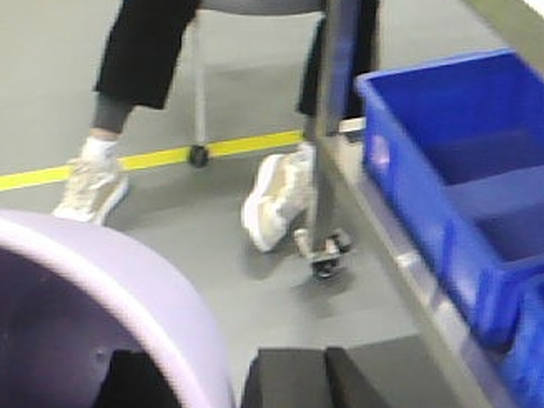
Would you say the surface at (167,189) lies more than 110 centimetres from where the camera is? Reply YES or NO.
YES
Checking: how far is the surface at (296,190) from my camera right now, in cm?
It's 181 centimetres away.
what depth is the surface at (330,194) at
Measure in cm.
160 centimetres or so.
